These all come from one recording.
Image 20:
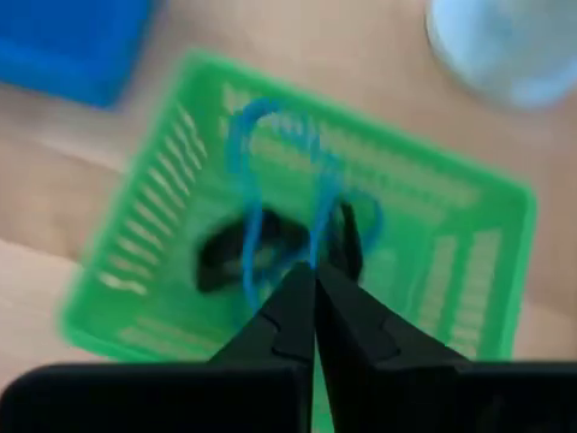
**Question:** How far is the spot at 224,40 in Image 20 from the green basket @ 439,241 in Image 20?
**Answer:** 6.2 inches or so.

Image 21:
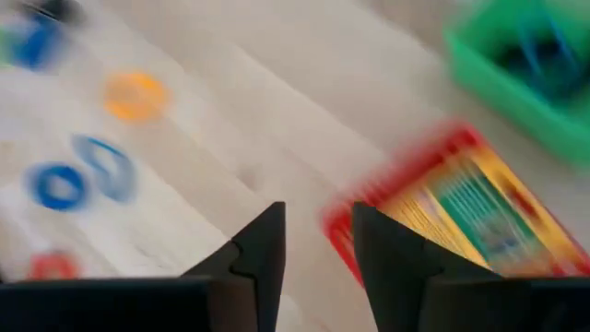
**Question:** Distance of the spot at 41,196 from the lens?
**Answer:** I'd say 12.0 inches.

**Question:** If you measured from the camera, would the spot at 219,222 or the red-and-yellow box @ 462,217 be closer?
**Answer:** It's the red-and-yellow box @ 462,217.

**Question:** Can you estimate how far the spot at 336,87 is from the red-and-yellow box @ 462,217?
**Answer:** It's about 5.6 inches.

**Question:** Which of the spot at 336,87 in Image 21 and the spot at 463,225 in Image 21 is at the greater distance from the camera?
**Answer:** Looks like the spot at 336,87 in Image 21.

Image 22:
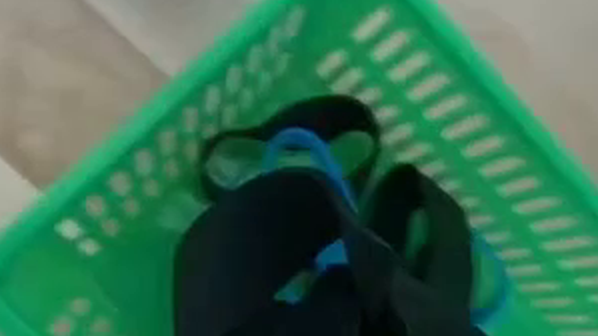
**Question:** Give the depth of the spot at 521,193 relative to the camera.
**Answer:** 6.6 inches, roughly.

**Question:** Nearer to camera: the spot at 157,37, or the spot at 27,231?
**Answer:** I'd say the spot at 27,231.

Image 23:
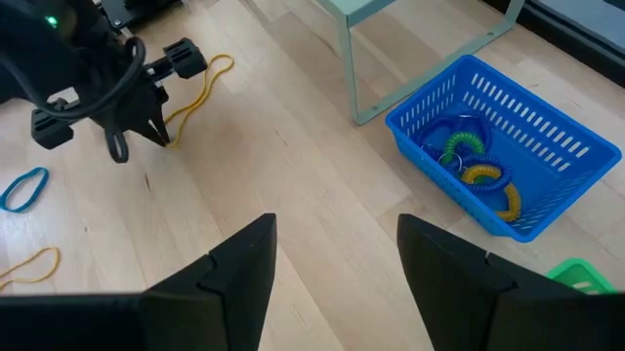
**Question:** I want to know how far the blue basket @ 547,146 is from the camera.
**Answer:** Roughly 11.5 inches.

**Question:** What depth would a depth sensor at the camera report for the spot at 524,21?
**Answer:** Roughly 14.8 inches.

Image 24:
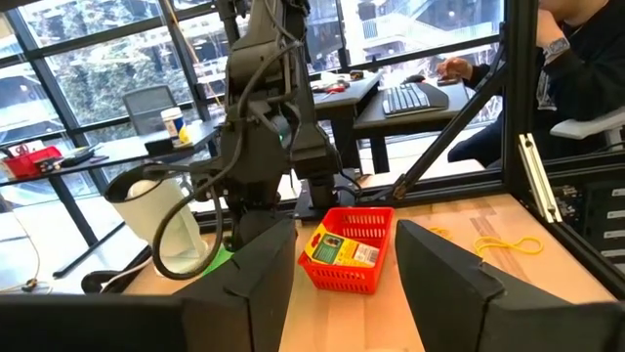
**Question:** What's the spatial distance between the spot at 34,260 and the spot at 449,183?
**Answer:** It's about 129.9 inches.

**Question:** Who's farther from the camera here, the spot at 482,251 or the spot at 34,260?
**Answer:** The more distant is the spot at 34,260.

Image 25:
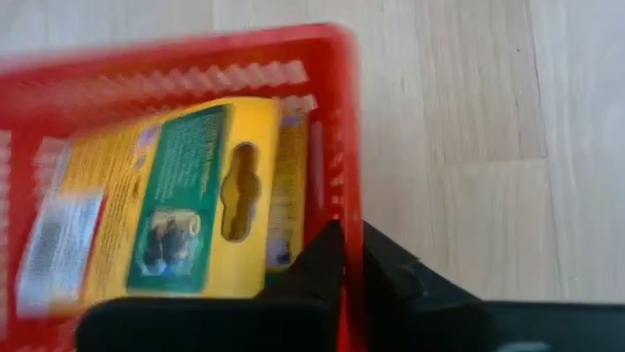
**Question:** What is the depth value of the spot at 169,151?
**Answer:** It's roughly 4.5 inches from the lens.

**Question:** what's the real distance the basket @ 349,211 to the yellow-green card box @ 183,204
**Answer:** Close to 2.1 inches.

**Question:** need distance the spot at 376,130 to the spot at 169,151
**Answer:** Roughly 3.3 inches in a straight line.

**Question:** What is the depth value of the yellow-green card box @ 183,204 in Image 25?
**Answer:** That's 4.1 inches.

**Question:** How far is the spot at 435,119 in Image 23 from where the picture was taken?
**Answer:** Estimated at 13.3 inches.

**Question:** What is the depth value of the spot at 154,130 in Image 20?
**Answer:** Depth: 5.4 inches.

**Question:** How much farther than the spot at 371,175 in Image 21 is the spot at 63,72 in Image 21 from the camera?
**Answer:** Approximately 2.7 inches.

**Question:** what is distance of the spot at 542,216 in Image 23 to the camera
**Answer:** The spot at 542,216 in Image 23 sits about 9.7 inches away.

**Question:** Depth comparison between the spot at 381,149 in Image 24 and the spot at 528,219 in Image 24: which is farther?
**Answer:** The spot at 381,149 in Image 24 sits farther back.

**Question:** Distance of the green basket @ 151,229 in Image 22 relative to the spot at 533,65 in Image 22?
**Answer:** It comes to 5.5 inches.

